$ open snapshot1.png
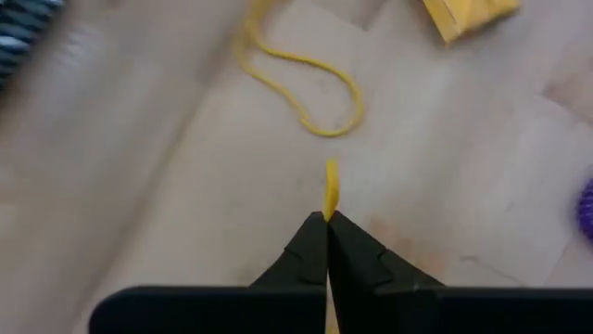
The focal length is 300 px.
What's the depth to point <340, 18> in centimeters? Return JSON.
{"estimate_cm": 14.7}
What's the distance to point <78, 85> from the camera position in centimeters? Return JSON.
{"estimate_cm": 14.9}
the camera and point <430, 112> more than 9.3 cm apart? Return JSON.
{"estimate": true}
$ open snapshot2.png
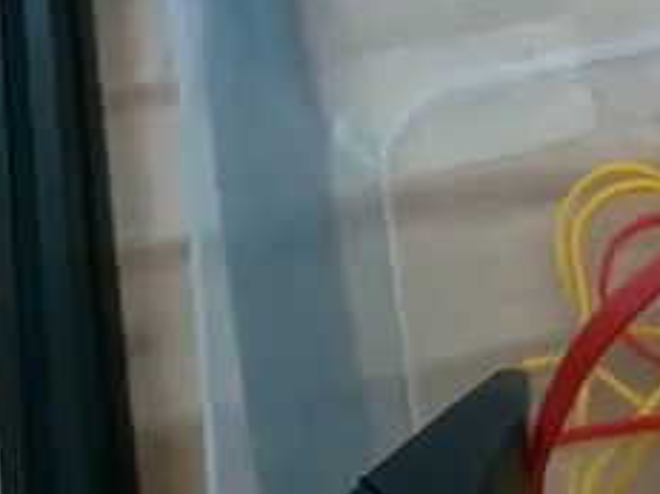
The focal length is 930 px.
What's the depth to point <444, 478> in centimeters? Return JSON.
{"estimate_cm": 7.5}
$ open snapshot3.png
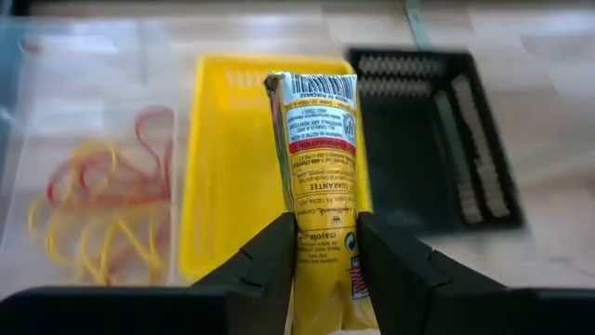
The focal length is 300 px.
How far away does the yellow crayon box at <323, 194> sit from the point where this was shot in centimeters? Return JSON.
{"estimate_cm": 9.3}
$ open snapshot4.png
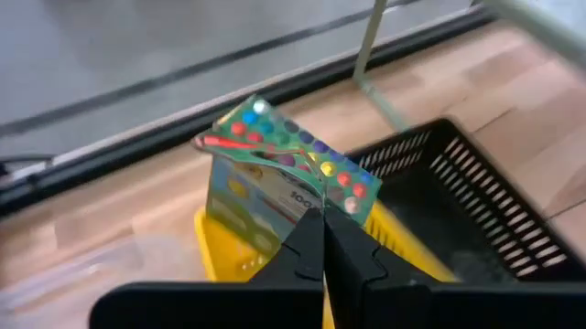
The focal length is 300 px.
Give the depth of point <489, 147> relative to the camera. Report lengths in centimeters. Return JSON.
{"estimate_cm": 30.7}
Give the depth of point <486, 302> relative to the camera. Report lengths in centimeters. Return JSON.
{"estimate_cm": 3.5}
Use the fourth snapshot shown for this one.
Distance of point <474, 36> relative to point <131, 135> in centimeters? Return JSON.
{"estimate_cm": 45.5}
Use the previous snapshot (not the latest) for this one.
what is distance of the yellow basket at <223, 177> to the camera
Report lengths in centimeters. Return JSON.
{"estimate_cm": 23.4}
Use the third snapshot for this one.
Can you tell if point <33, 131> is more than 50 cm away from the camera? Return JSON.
{"estimate": false}
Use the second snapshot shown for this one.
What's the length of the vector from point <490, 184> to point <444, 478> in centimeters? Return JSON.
{"estimate_cm": 14.5}
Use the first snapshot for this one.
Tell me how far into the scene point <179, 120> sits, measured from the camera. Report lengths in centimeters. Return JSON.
{"estimate_cm": 14.5}
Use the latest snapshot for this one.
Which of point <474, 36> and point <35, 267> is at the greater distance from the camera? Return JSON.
{"estimate": "point <474, 36>"}
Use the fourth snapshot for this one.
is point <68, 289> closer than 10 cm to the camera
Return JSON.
{"estimate": false}
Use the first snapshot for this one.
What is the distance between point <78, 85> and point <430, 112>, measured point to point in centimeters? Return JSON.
{"estimate_cm": 17.4}
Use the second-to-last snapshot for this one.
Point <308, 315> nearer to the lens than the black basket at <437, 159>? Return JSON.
{"estimate": true}
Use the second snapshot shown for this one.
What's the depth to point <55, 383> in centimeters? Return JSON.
{"estimate_cm": 22.0}
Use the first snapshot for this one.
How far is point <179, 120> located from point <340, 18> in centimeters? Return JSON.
{"estimate_cm": 9.4}
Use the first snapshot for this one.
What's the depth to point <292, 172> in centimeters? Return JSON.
{"estimate_cm": 14.2}
